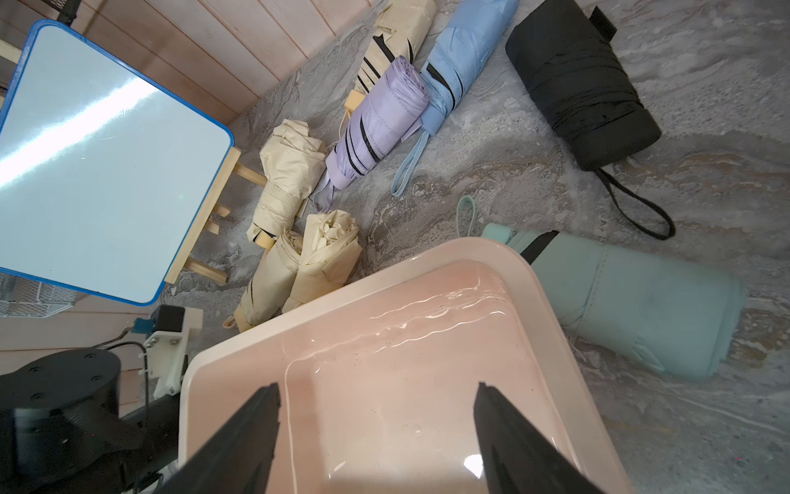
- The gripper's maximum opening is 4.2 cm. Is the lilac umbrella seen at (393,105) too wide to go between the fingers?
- Yep
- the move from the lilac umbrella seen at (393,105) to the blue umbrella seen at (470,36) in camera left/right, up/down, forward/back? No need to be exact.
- Right 8 cm; up 6 cm; back 1 cm
